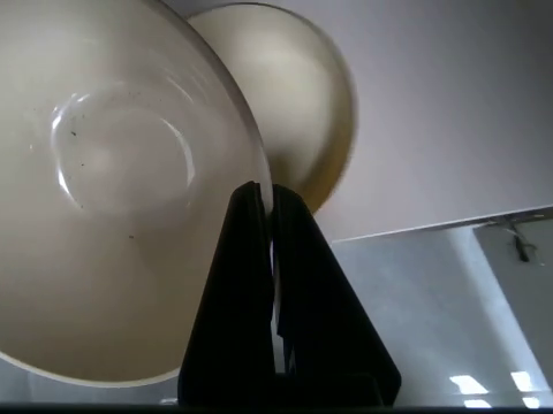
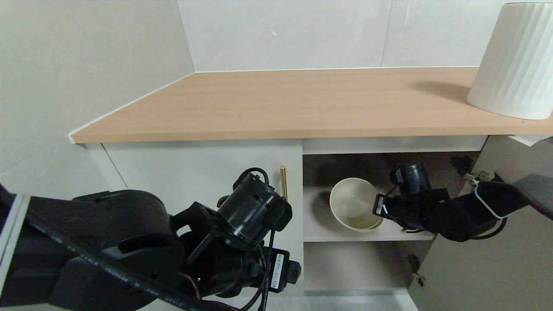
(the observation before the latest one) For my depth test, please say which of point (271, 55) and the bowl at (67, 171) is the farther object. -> point (271, 55)
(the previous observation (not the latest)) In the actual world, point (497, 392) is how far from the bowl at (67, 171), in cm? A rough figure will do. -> 61 cm
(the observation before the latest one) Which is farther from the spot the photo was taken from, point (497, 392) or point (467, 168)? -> point (497, 392)
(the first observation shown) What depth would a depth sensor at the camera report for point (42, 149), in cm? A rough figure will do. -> 17 cm
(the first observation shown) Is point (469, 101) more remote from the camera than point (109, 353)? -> yes
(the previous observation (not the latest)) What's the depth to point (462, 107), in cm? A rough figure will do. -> 22 cm
